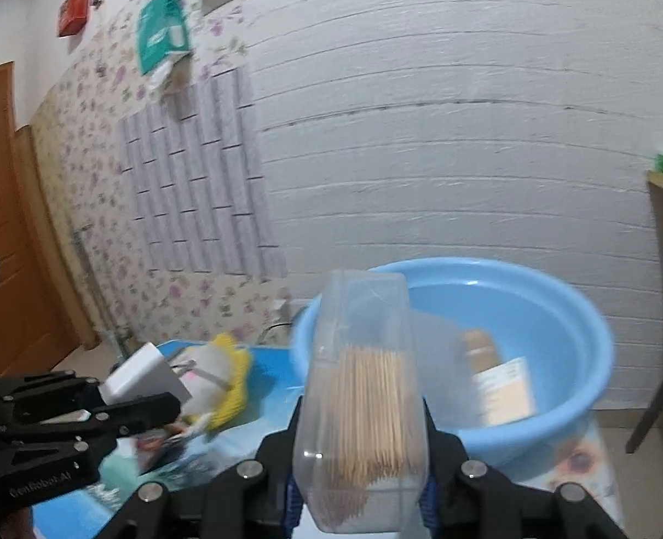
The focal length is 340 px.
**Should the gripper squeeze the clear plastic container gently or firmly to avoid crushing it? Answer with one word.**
Gently

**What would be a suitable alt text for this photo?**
A black robotic gripper holds a clear container of thin wooden sticks in front of a round blue basin in a room with patterned and white walls.

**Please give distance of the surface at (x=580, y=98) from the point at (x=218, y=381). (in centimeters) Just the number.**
75.5

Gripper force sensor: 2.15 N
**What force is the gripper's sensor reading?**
The gripper's force sensor is reading 2.15 N.

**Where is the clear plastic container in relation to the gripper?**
The clear plastic container is held between the gripper's black jaws.

